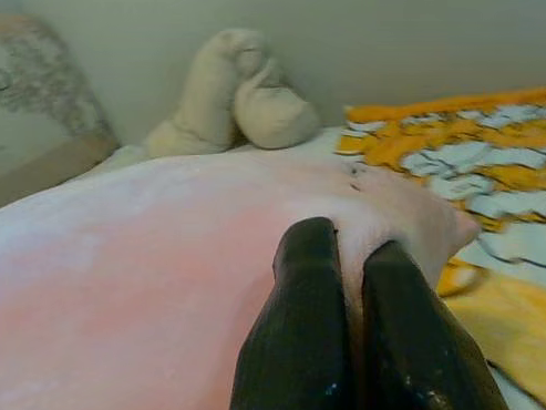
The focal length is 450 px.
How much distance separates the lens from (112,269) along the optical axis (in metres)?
0.14

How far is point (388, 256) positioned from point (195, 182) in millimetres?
109

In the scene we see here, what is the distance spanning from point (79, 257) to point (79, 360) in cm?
5.1

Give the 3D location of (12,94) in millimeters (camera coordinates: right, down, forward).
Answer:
(-650, -277, 1167)

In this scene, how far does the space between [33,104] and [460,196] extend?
109.4 centimetres

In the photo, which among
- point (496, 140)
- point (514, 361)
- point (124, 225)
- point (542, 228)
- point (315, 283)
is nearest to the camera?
point (315, 283)

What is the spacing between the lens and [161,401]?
0.306ft

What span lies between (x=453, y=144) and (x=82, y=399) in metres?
0.85

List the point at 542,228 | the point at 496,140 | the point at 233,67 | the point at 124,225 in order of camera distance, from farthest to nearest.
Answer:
the point at 233,67 → the point at 496,140 → the point at 542,228 → the point at 124,225

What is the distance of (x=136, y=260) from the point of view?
14.1 cm

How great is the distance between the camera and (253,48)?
42.58 inches

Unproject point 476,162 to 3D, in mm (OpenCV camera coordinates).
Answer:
(356, -74, 751)

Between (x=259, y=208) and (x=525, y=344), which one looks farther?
(x=525, y=344)

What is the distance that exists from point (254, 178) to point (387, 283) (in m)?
0.10

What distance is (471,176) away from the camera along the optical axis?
2.303 feet

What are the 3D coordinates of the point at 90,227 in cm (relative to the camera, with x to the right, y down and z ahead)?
(-6.6, 0.8, 16.8)

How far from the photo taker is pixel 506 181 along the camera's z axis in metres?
0.67

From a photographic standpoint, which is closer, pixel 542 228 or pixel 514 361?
pixel 514 361

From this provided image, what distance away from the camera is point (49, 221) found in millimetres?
184

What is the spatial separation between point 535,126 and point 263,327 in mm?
949

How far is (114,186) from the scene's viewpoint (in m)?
0.19

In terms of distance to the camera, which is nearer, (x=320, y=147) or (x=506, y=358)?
(x=506, y=358)

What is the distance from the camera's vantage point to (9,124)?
112.5 centimetres
